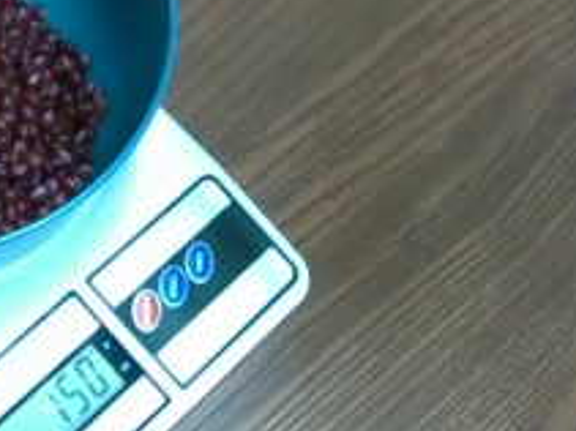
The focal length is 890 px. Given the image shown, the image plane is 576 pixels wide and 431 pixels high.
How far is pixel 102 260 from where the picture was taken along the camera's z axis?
332 mm

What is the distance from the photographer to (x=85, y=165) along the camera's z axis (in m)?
0.309

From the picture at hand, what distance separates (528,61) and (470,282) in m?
0.115

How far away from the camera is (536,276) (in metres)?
0.407

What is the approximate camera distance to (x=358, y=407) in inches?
14.36

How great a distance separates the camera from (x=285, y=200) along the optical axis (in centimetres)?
38.6

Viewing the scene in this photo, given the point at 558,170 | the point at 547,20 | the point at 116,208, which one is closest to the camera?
the point at 116,208

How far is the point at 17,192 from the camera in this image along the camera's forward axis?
29.4cm

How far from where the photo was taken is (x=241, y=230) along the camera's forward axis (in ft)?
1.167

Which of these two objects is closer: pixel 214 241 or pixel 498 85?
pixel 214 241

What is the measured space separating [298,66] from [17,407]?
0.650 ft

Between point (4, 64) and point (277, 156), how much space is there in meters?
0.128

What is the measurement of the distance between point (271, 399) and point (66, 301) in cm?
9.1

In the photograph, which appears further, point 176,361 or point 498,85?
point 498,85

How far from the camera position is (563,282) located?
410mm

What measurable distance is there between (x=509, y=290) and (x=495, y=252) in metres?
0.017

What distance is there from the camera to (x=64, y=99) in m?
0.317

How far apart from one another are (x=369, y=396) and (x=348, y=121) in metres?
0.121

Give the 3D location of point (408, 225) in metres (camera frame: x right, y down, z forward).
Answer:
(0.049, 0.004, 0.398)

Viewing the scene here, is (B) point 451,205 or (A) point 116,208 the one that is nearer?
(A) point 116,208

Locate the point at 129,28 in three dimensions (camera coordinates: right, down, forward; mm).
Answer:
(-57, -67, 317)

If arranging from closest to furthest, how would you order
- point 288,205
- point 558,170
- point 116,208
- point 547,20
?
point 116,208 → point 288,205 → point 558,170 → point 547,20

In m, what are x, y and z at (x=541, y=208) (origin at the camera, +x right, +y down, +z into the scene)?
(0.107, -0.003, 0.419)
